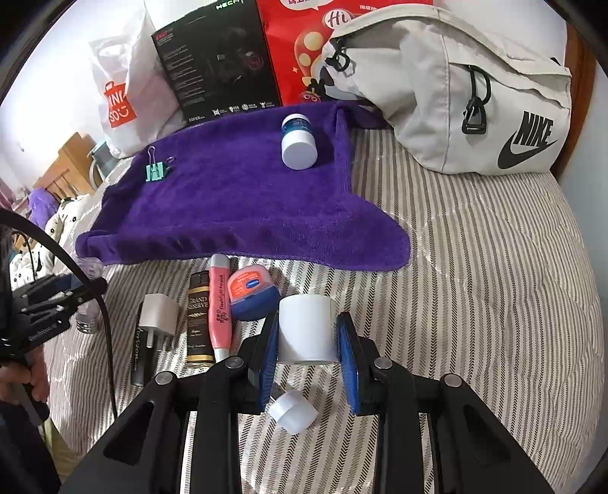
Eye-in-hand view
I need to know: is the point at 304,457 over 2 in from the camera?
Yes.

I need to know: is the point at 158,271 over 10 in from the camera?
No.

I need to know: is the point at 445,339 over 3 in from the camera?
Yes.

